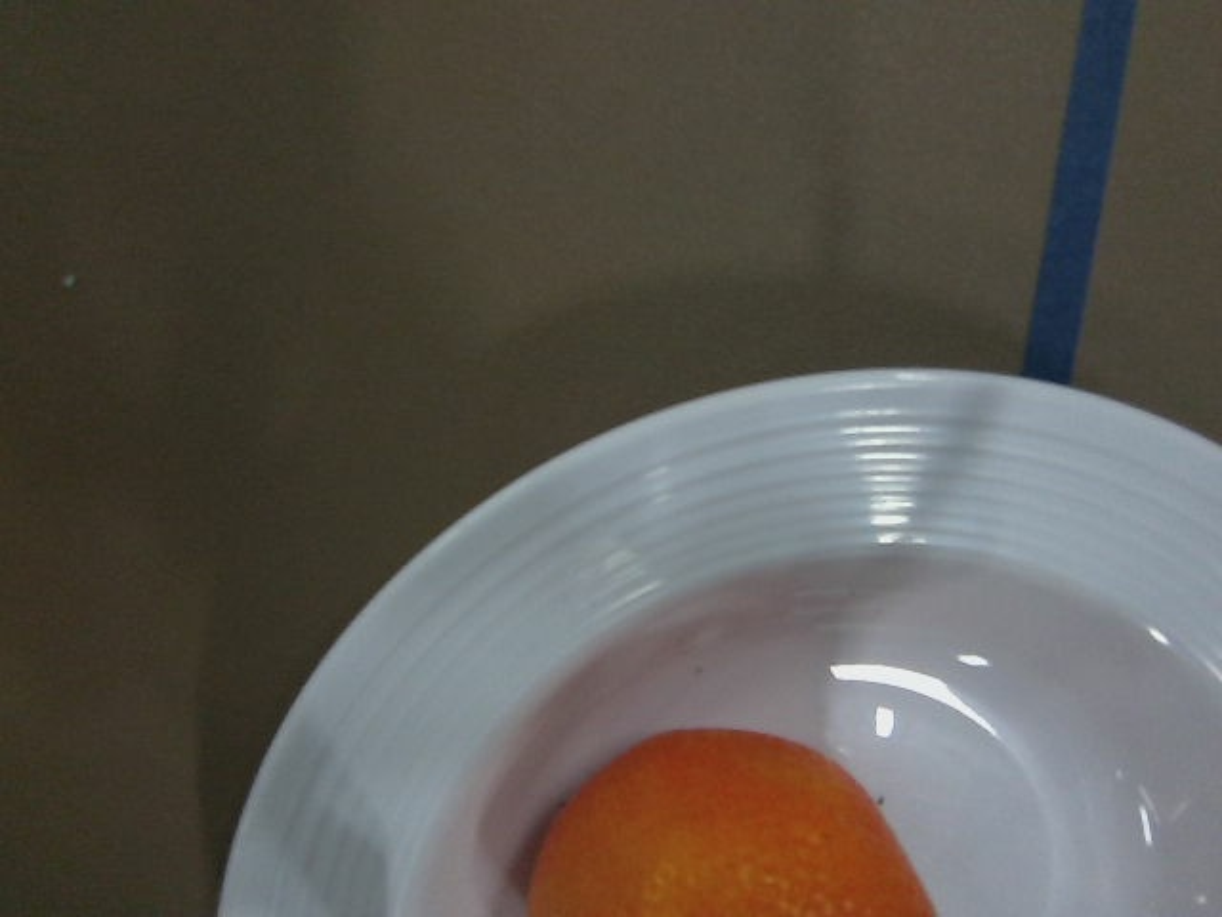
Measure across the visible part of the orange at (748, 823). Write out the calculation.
Real size ≈ 5.5 cm
Edges: (552, 823), (884, 823)
Apparent size = 884 - 552 = 332 px
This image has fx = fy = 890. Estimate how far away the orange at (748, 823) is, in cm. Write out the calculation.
Distance from the camera = focal length · real size / apparent size = 890 · 5.5 / 332 = 14.7 cm
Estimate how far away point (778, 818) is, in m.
0.134
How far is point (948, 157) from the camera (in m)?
0.163
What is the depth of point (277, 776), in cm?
13.7
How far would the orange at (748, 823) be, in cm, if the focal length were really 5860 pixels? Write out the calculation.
Distance from the camera = focal length · real size / apparent size = 5860 · 5.5 / 332 = 97.1 cm
